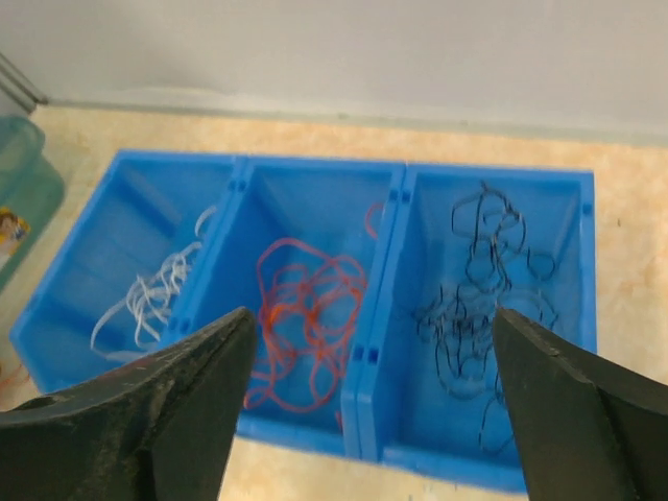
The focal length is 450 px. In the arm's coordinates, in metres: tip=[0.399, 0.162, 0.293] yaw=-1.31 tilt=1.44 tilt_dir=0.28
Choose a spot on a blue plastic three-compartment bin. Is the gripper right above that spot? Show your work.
Blue plastic three-compartment bin: at (472, 242)
Going straight down, the gripper lands at: (434, 450)
Offset right in the picture ≈ 0.050 m
Offset up in the picture ≈ 0.191 m
Picture right, in the arm's axes = (cos(yaw), sin(yaw)) = (cos(-1.31), sin(-1.31)) = (0.258, -0.966)
Picture up, in the arm's axes = (-sin(yaw), cos(yaw)) = (0.966, 0.258)
Move = offset right · picture right + offset up · picture up = 0.050 · (0.258, -0.966) + 0.191 · (0.966, 0.258) = (0.197, 0.001) m
New position = tip + move = (0.399, 0.162) + (0.197, 0.001) = (0.596, 0.163) m
Distance to move = √(0.197² + 0.001²) = 0.197 m
Lined up (within 0.02 m)? 0.197 ≥ 0.02, so no
